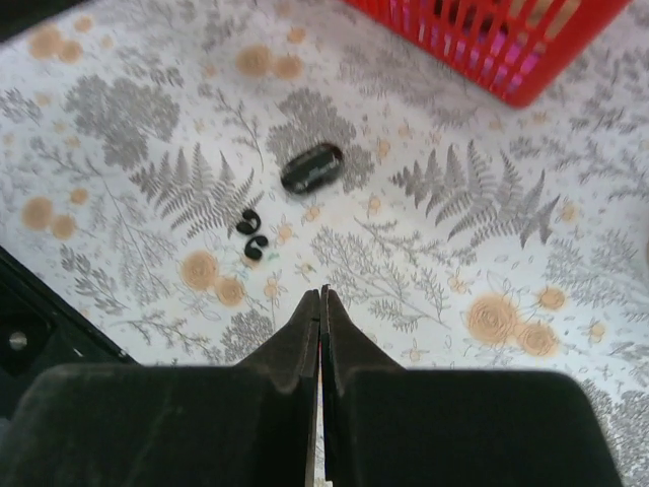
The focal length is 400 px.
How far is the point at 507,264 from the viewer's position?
367mm

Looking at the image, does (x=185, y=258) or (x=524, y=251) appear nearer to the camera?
(x=524, y=251)

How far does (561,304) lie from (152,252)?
405 mm

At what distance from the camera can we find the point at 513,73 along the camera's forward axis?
332mm

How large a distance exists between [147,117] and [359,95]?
0.242m

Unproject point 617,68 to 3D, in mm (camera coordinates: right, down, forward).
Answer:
(281, -172, 379)

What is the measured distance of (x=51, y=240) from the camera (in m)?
0.447

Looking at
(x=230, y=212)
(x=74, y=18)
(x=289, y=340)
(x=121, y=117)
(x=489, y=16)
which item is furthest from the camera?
(x=74, y=18)

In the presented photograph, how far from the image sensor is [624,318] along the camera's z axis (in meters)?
0.345

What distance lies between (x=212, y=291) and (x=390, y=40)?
323 millimetres

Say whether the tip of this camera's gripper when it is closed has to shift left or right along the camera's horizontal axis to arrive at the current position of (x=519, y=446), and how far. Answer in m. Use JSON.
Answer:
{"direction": "right", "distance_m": 0.016}

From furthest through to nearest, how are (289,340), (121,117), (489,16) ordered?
(121,117), (489,16), (289,340)

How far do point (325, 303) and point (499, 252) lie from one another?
291 mm

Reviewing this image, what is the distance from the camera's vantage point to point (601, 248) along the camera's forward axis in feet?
1.169

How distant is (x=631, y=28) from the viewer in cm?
38.3

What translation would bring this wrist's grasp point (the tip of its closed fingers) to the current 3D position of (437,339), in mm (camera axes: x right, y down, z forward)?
(105, 65, 217)

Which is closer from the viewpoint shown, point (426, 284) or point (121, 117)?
point (426, 284)

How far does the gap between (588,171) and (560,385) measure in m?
0.413

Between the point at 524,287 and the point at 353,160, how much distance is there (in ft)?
0.664

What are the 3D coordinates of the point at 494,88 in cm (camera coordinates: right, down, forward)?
(16.1, -15.1, 37.5)

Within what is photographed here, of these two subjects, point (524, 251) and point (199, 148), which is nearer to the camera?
point (524, 251)

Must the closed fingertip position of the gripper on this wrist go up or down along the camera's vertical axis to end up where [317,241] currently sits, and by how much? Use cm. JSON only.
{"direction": "up", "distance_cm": 2.5}

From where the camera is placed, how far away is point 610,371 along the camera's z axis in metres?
0.340

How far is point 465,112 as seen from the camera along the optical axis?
395 millimetres

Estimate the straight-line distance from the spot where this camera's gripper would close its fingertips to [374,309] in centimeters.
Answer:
23.9

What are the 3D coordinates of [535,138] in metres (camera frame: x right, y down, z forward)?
(0.203, -0.105, 0.381)

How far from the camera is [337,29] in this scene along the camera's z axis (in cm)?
43.2
